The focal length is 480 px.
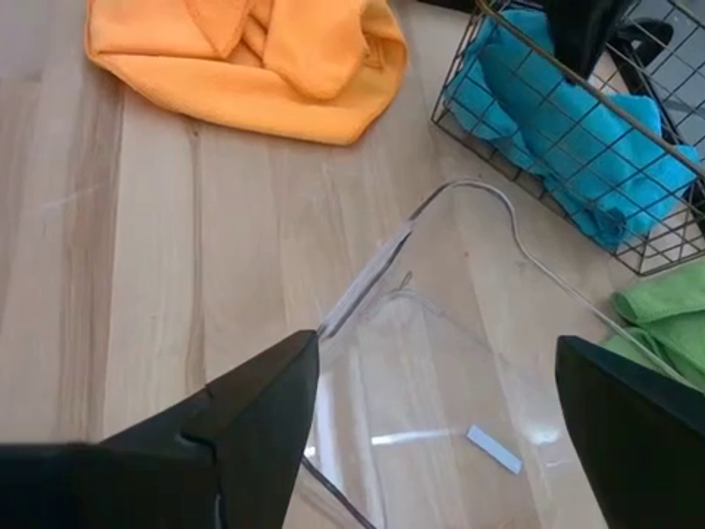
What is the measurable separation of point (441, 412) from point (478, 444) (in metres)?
0.031

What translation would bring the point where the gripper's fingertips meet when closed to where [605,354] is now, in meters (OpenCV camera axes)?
(0.029, -0.001, -0.019)

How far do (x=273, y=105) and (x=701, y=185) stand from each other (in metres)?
0.441

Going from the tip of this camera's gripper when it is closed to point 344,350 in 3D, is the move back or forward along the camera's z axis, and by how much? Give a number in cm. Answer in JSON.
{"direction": "forward", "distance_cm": 18.6}

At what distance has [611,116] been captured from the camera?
0.334 metres

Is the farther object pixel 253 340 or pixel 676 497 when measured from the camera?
pixel 253 340

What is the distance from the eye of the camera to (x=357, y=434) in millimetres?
272

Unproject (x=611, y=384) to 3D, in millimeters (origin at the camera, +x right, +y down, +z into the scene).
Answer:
(45, 21, 79)

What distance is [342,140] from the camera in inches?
14.31

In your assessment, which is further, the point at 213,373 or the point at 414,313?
the point at 414,313

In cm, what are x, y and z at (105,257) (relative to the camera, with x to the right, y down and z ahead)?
(-13.8, -0.4, 27.8)

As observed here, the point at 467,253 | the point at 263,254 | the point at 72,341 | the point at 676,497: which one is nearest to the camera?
the point at 676,497

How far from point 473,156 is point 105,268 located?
0.293 metres

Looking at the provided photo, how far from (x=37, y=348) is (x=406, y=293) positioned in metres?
0.209

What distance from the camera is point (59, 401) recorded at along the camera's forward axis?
0.240m

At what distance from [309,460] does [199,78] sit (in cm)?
25.5

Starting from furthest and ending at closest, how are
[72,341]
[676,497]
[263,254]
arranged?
[263,254]
[72,341]
[676,497]

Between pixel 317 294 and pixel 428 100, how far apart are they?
224mm

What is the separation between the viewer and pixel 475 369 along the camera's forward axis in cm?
31.4

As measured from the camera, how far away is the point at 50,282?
264 mm

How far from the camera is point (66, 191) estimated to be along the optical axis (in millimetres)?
289

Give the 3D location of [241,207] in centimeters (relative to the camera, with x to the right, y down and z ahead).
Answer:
(-7.2, -3.7, 31.9)

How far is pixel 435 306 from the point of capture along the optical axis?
32.8cm

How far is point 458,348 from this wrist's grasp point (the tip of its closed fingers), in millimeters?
220

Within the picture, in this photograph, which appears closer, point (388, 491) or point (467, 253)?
point (388, 491)

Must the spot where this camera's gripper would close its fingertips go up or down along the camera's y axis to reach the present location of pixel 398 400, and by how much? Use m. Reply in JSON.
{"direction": "down", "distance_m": 0.064}

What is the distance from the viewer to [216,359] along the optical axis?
27.0cm
